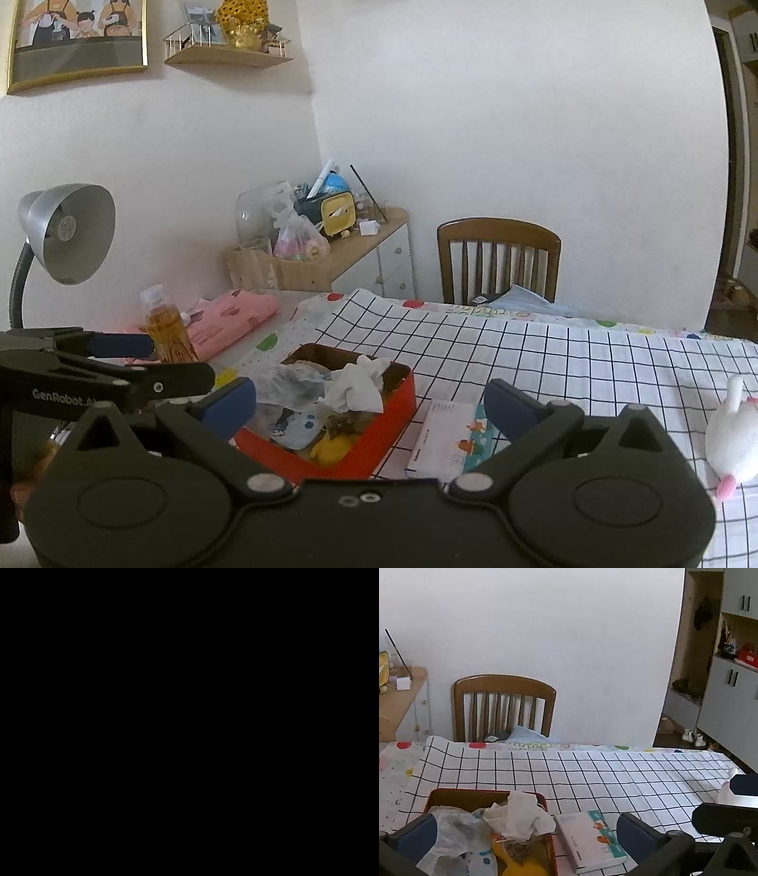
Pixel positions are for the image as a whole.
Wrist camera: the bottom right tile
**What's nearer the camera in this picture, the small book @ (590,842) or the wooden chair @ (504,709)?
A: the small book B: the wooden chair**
A: the small book

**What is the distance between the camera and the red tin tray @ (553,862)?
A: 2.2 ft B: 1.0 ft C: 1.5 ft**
B: 1.0 ft

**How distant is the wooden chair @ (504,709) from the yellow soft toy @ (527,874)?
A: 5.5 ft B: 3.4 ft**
B: 3.4 ft

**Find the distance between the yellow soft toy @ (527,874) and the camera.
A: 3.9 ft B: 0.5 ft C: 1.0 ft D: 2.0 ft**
C: 1.0 ft

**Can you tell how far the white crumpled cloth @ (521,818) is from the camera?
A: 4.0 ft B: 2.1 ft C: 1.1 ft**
C: 1.1 ft

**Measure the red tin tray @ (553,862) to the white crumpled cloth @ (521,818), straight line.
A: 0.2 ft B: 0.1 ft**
A: 0.2 ft

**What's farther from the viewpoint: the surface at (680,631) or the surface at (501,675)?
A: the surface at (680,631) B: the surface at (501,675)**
A: the surface at (680,631)

